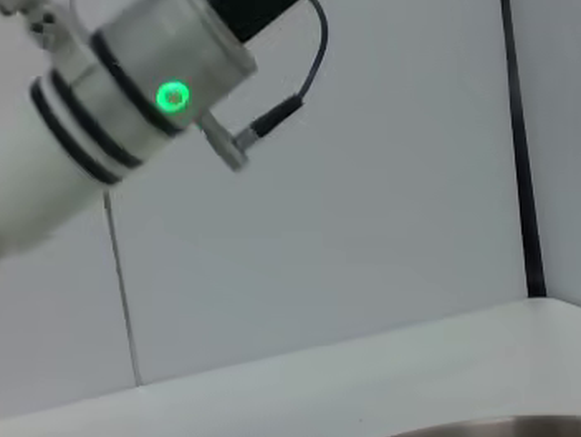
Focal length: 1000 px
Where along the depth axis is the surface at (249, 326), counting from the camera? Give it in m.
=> 0.926
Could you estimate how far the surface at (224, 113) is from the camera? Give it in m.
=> 0.884
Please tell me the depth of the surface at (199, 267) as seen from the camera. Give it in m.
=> 0.902
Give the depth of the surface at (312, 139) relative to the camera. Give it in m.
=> 0.913
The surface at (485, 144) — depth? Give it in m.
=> 0.969
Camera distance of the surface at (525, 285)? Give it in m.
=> 1.010
